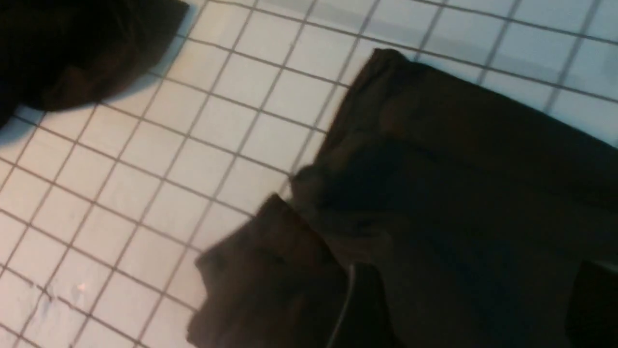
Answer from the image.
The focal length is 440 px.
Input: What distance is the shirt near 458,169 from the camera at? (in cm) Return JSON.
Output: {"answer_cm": 28.4}
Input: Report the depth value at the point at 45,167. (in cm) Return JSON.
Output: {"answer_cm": 38.9}
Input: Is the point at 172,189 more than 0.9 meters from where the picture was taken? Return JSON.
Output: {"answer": false}
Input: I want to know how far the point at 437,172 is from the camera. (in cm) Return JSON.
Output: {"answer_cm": 28.6}
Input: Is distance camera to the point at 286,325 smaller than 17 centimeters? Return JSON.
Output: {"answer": false}
